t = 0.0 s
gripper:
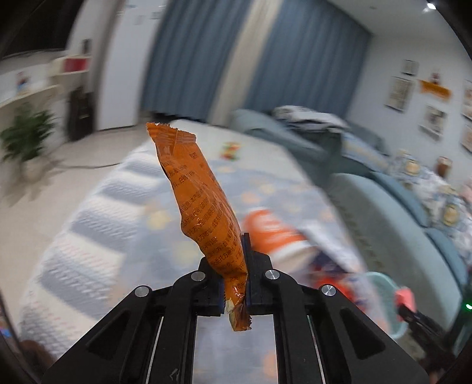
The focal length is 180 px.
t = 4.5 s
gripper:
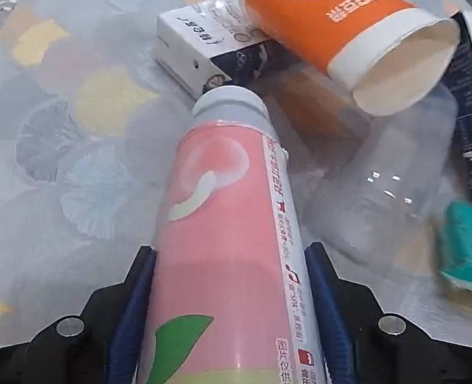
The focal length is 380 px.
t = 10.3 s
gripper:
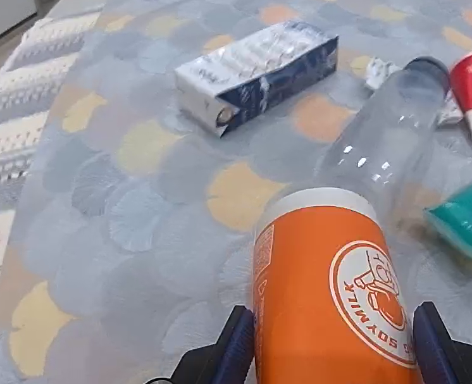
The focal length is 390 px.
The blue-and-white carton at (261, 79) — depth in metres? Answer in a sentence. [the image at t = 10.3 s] The blue-and-white carton at (261, 79) sits 0.28 metres from the camera.
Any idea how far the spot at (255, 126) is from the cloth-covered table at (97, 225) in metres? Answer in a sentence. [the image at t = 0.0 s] The direct distance between the spot at (255, 126) and the cloth-covered table at (97, 225) works out to 1.15 metres.
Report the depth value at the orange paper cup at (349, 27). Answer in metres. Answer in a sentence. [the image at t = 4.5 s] The z-distance from the camera to the orange paper cup at (349, 27) is 0.15 metres.
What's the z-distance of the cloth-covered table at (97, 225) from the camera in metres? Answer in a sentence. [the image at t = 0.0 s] The range from the camera to the cloth-covered table at (97, 225) is 0.27 metres.
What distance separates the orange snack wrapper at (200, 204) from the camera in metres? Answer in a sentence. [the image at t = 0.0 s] The orange snack wrapper at (200, 204) lies at roughly 0.07 metres from the camera.
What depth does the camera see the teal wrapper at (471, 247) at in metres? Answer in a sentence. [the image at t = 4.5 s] Along the camera's viewing axis, the teal wrapper at (471, 247) is 0.17 metres out.
